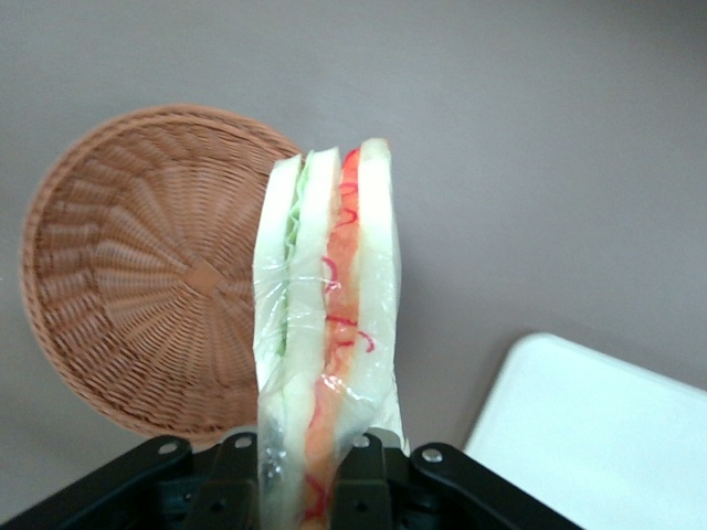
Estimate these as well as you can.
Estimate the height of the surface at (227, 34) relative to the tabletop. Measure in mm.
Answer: 0 millimetres.
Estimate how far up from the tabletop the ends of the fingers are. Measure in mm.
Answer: 254 millimetres.
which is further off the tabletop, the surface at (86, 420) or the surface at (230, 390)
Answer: The surface at (230, 390).
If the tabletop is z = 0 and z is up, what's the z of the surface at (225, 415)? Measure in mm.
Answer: 40 millimetres.
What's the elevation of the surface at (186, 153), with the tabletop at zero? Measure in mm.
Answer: 19 millimetres.
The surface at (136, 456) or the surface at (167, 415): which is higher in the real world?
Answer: The surface at (136, 456).
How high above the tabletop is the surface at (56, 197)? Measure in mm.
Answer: 51 millimetres.
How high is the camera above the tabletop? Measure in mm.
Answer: 406 millimetres.
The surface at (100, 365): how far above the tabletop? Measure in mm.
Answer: 36 millimetres.
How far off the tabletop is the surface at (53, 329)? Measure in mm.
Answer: 48 millimetres.
